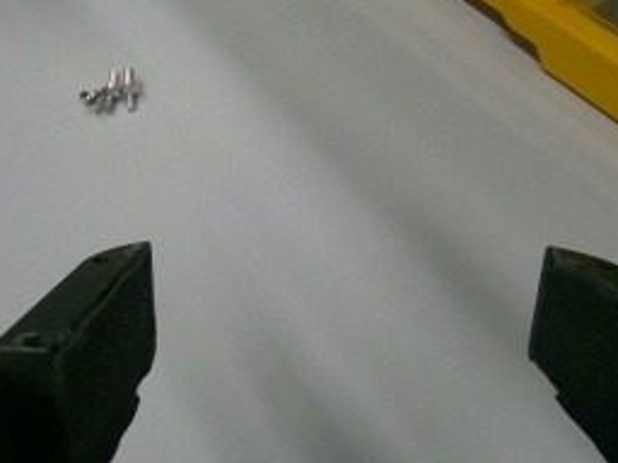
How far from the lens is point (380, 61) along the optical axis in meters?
0.25

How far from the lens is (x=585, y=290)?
8.7 centimetres

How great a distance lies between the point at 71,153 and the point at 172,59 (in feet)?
0.23

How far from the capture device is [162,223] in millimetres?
205

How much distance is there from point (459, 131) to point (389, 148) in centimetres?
3.2

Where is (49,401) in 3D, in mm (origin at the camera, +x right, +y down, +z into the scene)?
(-33, 22, 65)

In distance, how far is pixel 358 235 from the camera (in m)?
0.20

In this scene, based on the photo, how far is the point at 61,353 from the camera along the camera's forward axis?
0.215 feet

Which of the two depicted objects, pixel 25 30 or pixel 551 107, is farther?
pixel 25 30

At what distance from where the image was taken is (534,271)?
0.20m

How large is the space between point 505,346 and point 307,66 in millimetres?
153

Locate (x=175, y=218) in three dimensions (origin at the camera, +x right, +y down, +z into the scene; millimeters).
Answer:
(-53, -5, 206)

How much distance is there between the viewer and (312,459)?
0.527 feet

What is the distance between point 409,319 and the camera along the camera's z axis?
0.18 m

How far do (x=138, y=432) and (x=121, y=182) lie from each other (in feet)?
0.33

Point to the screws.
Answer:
(112,90)

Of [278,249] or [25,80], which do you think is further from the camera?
[25,80]

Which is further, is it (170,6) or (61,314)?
(170,6)
